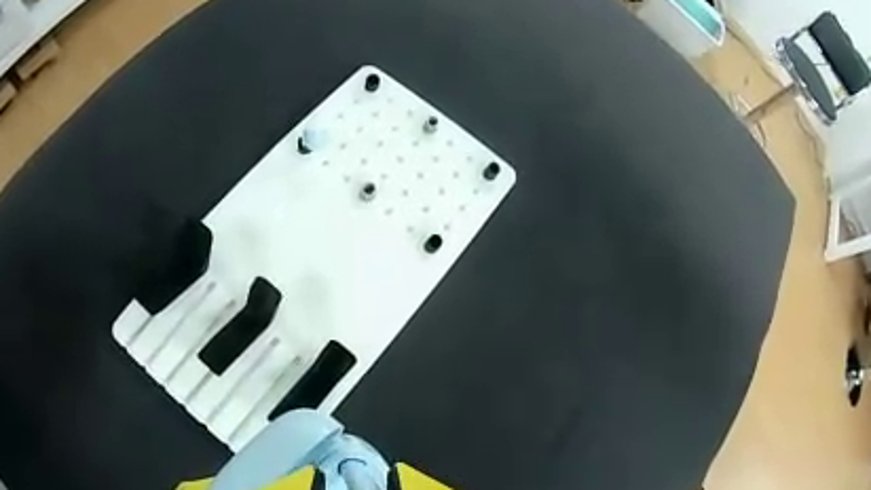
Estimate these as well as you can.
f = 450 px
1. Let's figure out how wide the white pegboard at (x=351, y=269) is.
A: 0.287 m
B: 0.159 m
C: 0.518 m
B: 0.159 m
